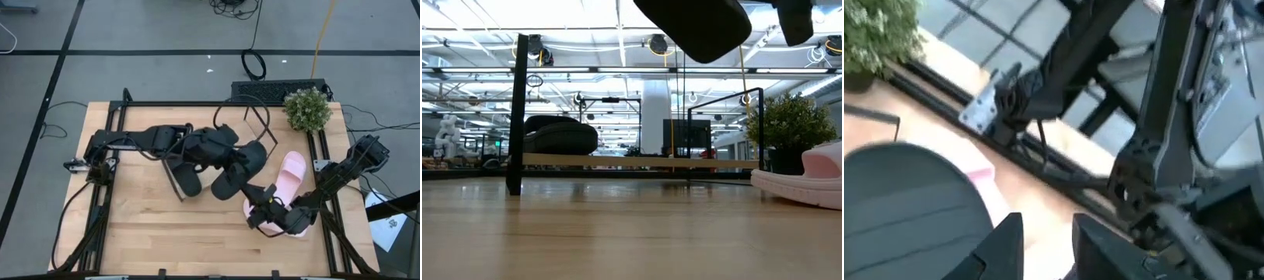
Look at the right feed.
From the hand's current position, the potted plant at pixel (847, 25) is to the left.
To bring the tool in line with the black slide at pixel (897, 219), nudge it left.
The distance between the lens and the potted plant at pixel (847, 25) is 0.388 m.
